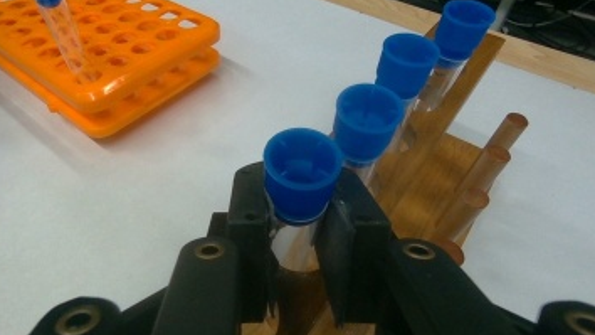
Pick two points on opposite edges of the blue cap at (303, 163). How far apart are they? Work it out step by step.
True size ~ 2.2 cm
Endpoints: (303, 128), (303, 223)
Size in pixels = 223 - 128 = 95 px
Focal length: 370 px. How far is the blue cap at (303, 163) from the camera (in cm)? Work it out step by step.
Depth = focal length * true size / size in pixels = 370 * 2.2 / 95 = 8.6 cm
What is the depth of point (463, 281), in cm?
6.1
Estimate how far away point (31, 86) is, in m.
0.27
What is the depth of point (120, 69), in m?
0.24
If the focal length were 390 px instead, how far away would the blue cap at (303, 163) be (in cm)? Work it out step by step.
Depth = focal length * true size / size in pixels = 390 * 2.2 / 95 = 9.0 cm
